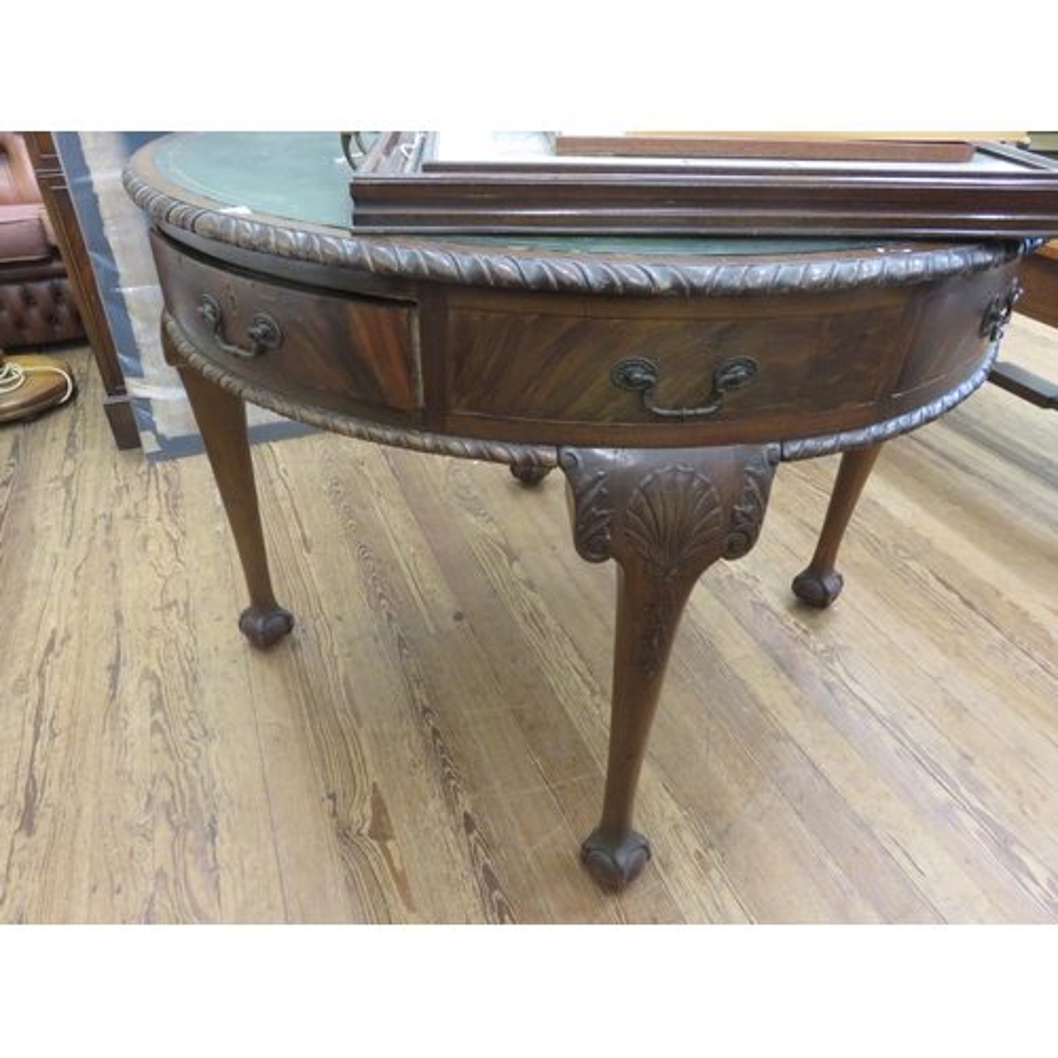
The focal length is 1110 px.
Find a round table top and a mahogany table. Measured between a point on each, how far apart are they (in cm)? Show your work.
Round table top: pixel (322, 214), depth ≈ 120.0 cm
Mahogany table: pixel (563, 375), depth ≈ 116.3 cm
Difference across the image ≈ 31.6 cm
Depth difference = 120.0 - 116.3 = 3.7 cm
Straight-line distance = √(difference across the image² + depth difference²) = √(31.6² + 3.7²) = 31.8 cm
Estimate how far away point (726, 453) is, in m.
1.219
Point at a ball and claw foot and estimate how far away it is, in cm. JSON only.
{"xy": [614, 858], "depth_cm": 155.0}
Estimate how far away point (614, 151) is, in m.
1.232
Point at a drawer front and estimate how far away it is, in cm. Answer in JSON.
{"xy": [673, 356], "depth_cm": 115.1}
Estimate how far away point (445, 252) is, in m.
1.099
